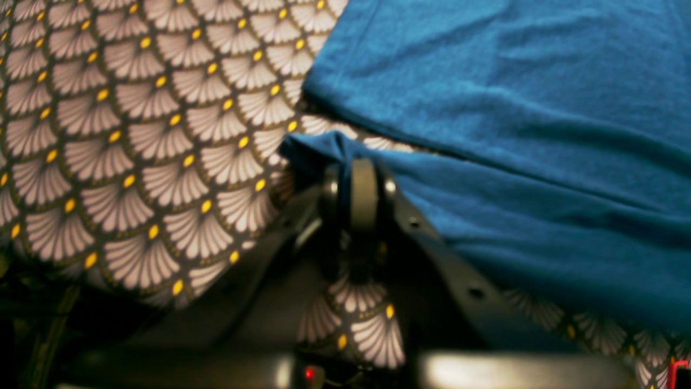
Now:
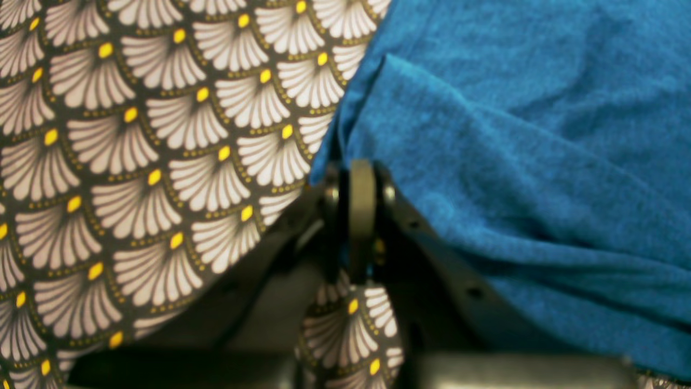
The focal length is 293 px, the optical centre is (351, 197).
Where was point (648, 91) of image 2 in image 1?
[562, 19]
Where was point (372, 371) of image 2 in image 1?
hidden
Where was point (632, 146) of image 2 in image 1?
[556, 52]
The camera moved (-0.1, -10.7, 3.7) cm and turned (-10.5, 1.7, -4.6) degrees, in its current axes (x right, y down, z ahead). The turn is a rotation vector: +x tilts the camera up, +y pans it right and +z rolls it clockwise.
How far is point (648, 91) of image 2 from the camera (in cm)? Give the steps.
Match in image 1: (562, 19)
Lens distortion: small
Corrected for the turn = (562, 19) rotated by (10.5, -1.7, 4.6) degrees = (594, -39)
Shift in y = -39 - 91 = -130 px
Pixels from centre = -39 - 197 = -236 px
Depth = (focal length · move down - pixels from centre · move ahead) / shift = (293 · (-10.7) - (-236) · 3.7) / (-130) = (-3135.1 - (-873.2)) / (-130) = -2261.9 / (-130) = 17.4 cm
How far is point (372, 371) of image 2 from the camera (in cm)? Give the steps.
Match in image 1: hidden, so can't triangulate
Depth by eye ≈ 12.2 cm
